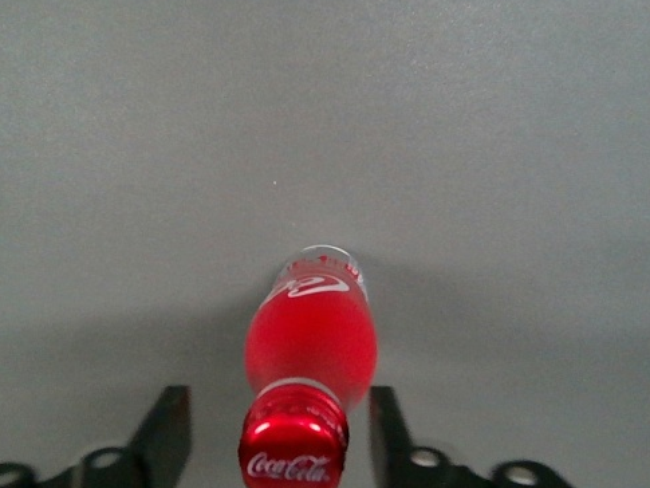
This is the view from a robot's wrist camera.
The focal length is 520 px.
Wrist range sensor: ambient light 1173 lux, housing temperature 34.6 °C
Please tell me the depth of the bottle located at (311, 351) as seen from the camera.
170 mm.
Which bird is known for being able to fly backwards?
The hummingbird
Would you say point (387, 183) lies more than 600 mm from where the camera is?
No.
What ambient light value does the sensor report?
The sensor reports an ambient light value of 1173 lux.
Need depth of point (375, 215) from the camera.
298 mm.
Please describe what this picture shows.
A red bottle with a shiny red cap is positioned between two black gripper fingers against a plain grey surface.
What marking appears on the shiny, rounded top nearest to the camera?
It bears the Coca-Cola name in white script lettering.
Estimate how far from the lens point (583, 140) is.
290 mm.
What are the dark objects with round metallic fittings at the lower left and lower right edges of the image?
Gripper fingers
